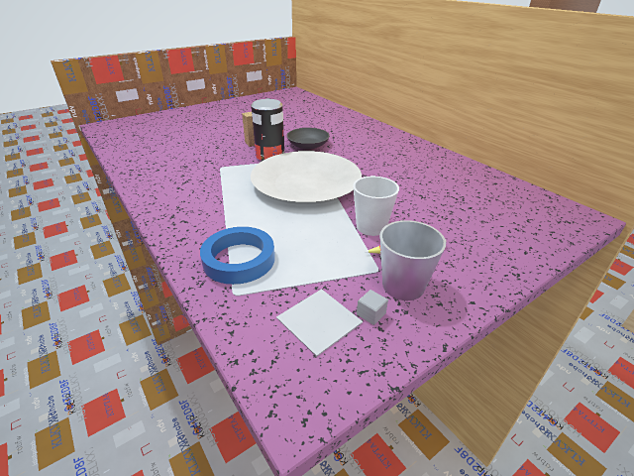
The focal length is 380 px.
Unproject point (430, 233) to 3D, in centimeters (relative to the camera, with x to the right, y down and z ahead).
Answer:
(15.1, -0.6, 50.3)

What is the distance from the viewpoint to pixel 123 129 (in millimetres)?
1006

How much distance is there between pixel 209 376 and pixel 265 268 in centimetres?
109.7

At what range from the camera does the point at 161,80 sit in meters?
1.093

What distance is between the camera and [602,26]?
0.598m

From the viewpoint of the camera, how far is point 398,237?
0.521m

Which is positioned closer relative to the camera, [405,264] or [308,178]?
[405,264]

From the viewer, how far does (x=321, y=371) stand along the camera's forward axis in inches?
16.44

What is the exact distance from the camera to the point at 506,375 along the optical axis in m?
1.006

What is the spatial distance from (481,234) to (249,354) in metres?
0.427

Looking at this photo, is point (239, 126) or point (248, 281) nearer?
point (248, 281)

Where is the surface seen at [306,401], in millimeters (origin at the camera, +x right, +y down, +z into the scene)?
(-11, 168, 389)

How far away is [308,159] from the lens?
2.711 feet

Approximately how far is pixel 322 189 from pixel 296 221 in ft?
0.377

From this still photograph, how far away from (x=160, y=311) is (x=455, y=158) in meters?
1.220

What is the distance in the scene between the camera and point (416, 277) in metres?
0.471

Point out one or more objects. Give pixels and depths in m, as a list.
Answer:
- cup [373, 207]: 0.584 m
- tile [319, 321]: 0.471 m
- bowl [308, 137]: 0.953 m

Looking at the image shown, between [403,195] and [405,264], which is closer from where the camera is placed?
[405,264]
